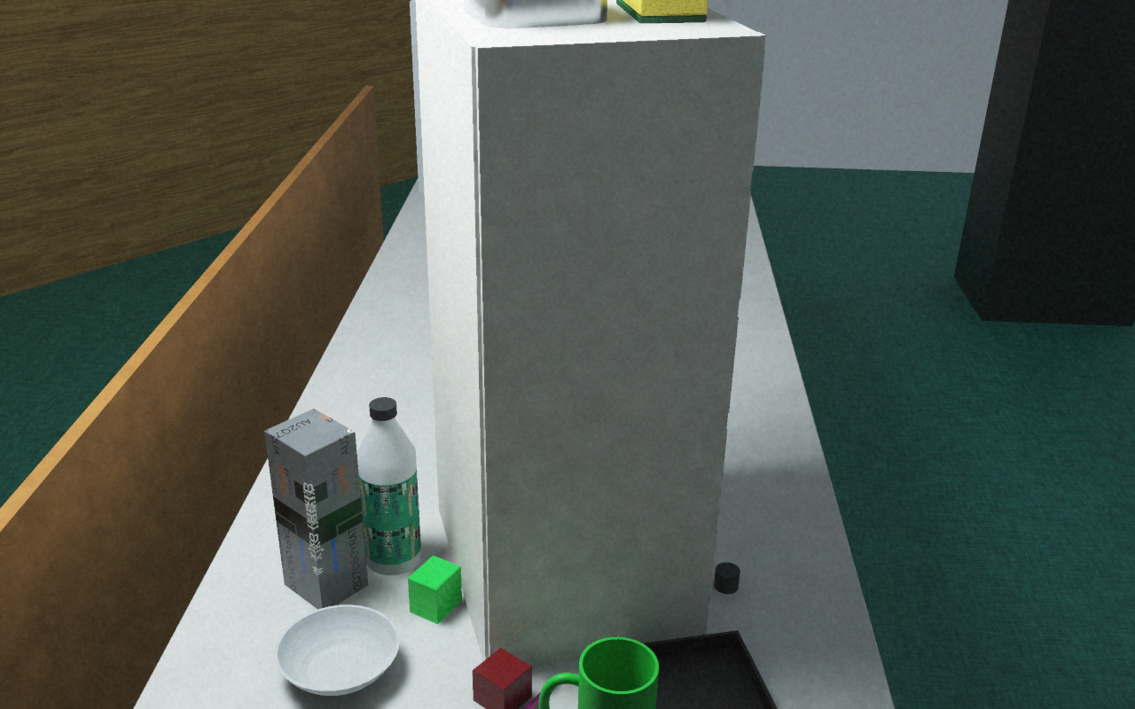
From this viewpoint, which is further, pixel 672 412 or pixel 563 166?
pixel 672 412

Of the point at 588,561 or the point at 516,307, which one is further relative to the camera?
the point at 588,561

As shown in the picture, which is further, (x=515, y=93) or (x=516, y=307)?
(x=516, y=307)

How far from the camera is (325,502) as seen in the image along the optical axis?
1168 millimetres

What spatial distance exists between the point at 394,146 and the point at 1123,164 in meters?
3.103

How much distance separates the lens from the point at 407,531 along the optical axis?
1.262 metres

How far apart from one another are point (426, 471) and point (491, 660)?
1.359 ft

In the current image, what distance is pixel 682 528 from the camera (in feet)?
3.685

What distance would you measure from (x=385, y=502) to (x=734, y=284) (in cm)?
48.1

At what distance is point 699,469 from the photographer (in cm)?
109.3

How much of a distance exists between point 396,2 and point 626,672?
4.409m

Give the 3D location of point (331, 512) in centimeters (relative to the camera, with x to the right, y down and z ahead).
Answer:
(-25.3, 17.0, 117.9)

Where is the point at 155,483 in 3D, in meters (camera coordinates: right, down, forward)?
(-0.559, 0.175, 1.491)

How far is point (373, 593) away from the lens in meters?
1.252

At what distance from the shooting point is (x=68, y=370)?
3601 millimetres

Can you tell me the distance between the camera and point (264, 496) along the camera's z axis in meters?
1.415

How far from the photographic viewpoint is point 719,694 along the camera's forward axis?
111.9 centimetres
